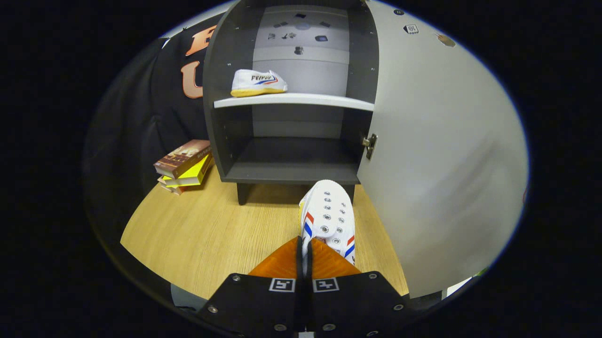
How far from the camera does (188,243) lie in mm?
276

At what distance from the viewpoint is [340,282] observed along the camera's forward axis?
6.2 centimetres

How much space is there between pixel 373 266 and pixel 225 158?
468 millimetres

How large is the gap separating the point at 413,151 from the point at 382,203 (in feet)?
0.435

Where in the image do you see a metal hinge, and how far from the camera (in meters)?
(370, 144), 0.303 meters

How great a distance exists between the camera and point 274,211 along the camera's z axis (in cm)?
41.5

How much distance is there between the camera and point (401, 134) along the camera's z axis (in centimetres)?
20.1

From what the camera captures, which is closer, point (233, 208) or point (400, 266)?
point (400, 266)

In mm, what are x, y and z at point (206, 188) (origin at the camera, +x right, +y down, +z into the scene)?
(-350, 57, 467)

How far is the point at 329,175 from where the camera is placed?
378 millimetres

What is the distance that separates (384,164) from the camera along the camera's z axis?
0.259m

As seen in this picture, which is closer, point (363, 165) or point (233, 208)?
point (363, 165)

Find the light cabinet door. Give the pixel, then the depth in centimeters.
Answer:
(437, 164), 13.5 centimeters

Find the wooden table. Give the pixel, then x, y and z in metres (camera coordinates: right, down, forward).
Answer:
(202, 230), at (-0.277, 0.171, 0.324)

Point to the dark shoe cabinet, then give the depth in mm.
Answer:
(221, 94), 263 mm

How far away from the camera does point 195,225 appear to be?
33.3cm

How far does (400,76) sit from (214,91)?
1.156 ft

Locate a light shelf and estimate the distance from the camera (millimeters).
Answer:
(301,100), 252 millimeters

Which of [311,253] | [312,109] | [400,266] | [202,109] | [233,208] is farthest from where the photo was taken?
[202,109]

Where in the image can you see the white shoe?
(329, 220)

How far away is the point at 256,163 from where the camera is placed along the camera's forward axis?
406 millimetres

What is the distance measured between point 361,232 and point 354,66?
0.574m

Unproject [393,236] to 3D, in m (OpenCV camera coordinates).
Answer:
(0.154, 0.122, 0.216)
